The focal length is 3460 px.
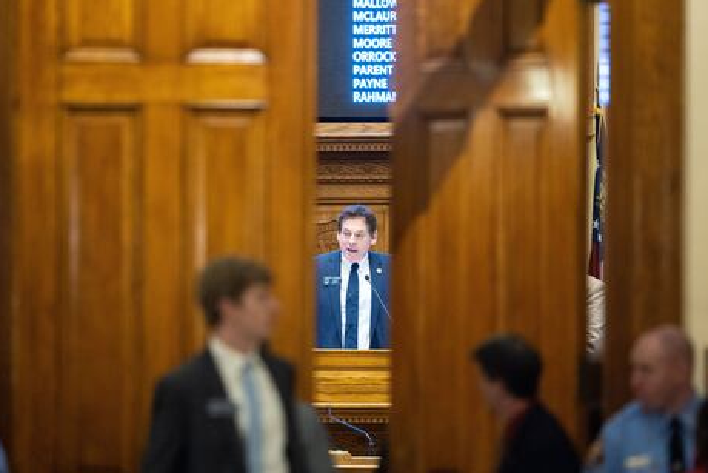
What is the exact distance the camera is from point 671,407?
9690 mm

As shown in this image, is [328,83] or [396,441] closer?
[396,441]

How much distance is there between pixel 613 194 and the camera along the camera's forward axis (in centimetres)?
1043

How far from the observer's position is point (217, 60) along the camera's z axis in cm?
1072

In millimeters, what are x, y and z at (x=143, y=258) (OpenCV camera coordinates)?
(-648, 66, 10663)

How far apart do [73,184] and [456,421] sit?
1396mm

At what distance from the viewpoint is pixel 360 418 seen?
55.3ft

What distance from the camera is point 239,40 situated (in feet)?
35.3

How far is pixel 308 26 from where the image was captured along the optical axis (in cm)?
1075

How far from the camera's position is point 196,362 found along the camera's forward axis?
9015mm

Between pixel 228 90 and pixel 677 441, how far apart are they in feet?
6.34

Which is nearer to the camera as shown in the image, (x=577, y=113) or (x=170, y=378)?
(x=170, y=378)

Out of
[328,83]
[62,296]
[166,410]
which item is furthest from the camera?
[328,83]

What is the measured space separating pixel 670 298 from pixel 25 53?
2126mm

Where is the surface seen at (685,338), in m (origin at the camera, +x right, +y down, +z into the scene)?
(0.93, 0.29, 9.73)

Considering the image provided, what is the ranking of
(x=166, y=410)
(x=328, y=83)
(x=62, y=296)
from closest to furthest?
(x=166, y=410), (x=62, y=296), (x=328, y=83)

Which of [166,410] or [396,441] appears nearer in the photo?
[166,410]

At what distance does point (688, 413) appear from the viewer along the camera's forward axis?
31.9 feet

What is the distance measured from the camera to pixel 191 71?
35.1 feet

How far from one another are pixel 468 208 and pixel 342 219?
6.95m

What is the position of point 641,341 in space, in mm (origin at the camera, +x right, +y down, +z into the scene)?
(804, 293, 9698)

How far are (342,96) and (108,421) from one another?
32.3ft

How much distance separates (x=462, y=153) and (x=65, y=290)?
4.28ft
